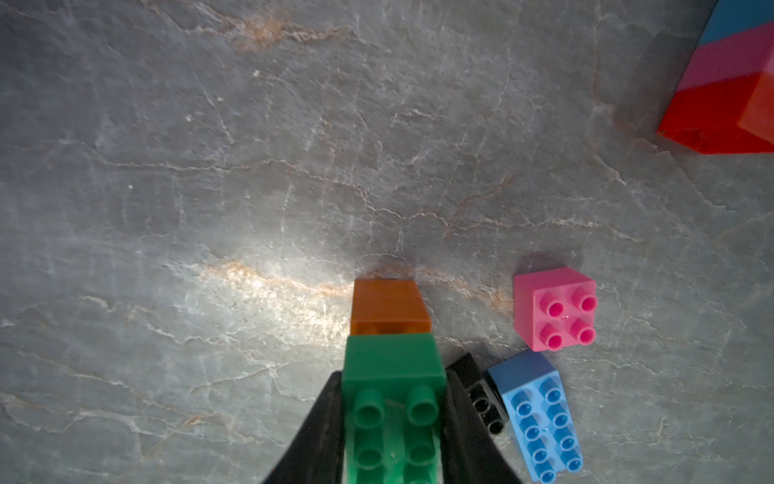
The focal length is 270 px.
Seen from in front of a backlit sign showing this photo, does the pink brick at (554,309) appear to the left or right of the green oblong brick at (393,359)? Right
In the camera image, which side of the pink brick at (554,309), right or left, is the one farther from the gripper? Right
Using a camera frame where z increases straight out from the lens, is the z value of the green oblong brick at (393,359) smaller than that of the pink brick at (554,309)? Yes
